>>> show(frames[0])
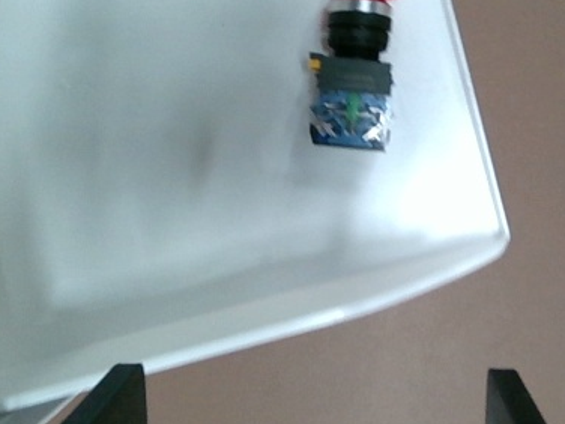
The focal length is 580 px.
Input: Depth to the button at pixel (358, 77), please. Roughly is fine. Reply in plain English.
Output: Seen from the camera, the button at pixel (358, 77) lies at a depth of 25 centimetres.
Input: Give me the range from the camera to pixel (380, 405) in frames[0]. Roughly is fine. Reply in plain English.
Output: Pixel (380, 405) in frames[0] appears at a camera distance of 43 centimetres.
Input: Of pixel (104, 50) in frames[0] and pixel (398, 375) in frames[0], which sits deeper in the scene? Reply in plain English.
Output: Checking pixel (104, 50) in frames[0] against pixel (398, 375) in frames[0], the farther from the camera turns out to be pixel (398, 375) in frames[0].
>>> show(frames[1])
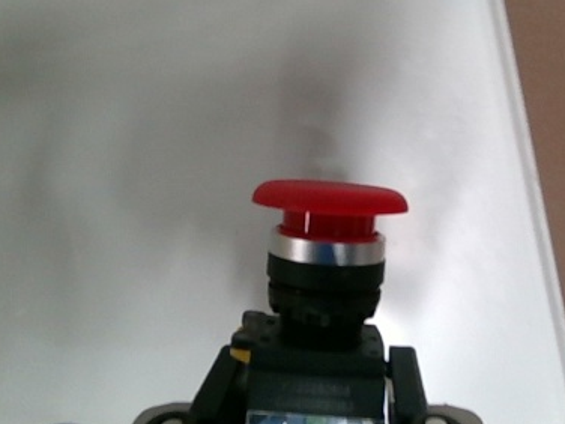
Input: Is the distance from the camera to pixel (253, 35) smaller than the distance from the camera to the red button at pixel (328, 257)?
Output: No.
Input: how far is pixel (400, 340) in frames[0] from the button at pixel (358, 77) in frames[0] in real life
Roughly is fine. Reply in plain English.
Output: The button at pixel (358, 77) in frames[0] and pixel (400, 340) in frames[0] are 24 centimetres apart.
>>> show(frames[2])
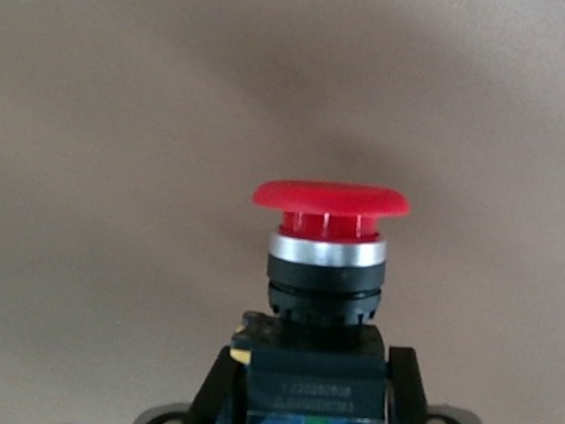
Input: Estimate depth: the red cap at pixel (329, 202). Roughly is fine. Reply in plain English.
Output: Seen from the camera, the red cap at pixel (329, 202) lies at a depth of 14 centimetres.
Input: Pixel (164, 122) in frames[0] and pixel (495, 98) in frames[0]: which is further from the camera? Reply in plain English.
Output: Of pixel (164, 122) in frames[0] and pixel (495, 98) in frames[0], the more distant from the viewpoint is pixel (495, 98) in frames[0].
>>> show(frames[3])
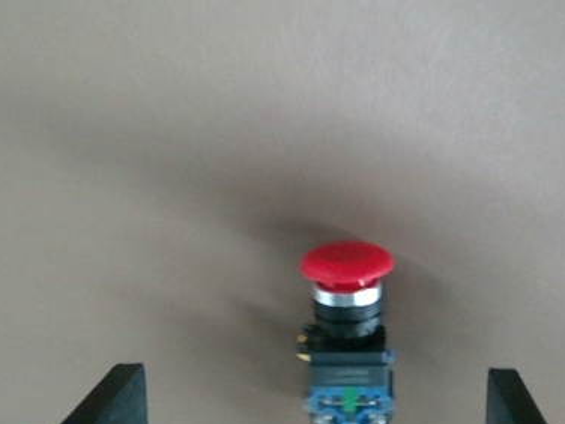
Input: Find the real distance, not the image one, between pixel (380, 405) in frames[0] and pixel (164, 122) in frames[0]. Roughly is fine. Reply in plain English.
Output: Pixel (380, 405) in frames[0] and pixel (164, 122) in frames[0] are 26 centimetres apart.
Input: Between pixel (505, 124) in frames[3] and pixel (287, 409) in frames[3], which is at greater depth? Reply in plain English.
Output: From the camera's viewpoint, the farther of pixel (505, 124) in frames[3] and pixel (287, 409) in frames[3] is pixel (287, 409) in frames[3].
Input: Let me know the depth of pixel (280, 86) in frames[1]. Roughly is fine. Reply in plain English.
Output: Relative to the camera, pixel (280, 86) in frames[1] sits at a depth of 22 centimetres.
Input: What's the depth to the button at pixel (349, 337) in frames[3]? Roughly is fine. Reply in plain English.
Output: From where the picture was taken, the button at pixel (349, 337) in frames[3] is about 24 centimetres away.
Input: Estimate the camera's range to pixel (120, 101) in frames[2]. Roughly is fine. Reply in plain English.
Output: The scene depth at pixel (120, 101) in frames[2] is 27 centimetres.
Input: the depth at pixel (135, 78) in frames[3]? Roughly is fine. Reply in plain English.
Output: Pixel (135, 78) in frames[3] lies at roughly 26 centimetres from the camera.
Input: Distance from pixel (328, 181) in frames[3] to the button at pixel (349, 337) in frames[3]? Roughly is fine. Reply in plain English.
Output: Measured point to point, the button at pixel (349, 337) in frames[3] and pixel (328, 181) in frames[3] are 7 centimetres apart.
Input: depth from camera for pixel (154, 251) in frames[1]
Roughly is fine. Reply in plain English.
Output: Looking through the camera, pixel (154, 251) in frames[1] is about 23 centimetres away.
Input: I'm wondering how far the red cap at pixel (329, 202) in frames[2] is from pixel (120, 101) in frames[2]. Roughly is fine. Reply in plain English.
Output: Taking depth into account, pixel (120, 101) in frames[2] and the red cap at pixel (329, 202) in frames[2] are 16 centimetres apart.
